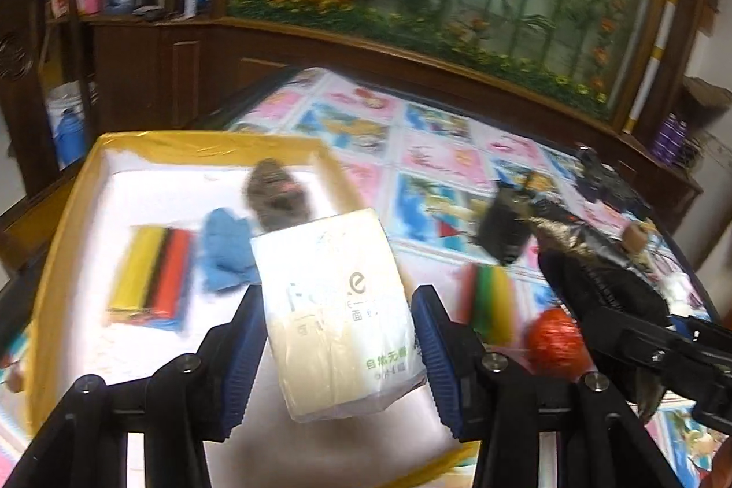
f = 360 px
### Which one is closer to the lens, the tissue pack or the yellow-rimmed box, in this image?
the tissue pack

### How far should the jaws open to grab the tissue pack? [mm] Roughly is fine. Spell it out.
forty-six millimetres

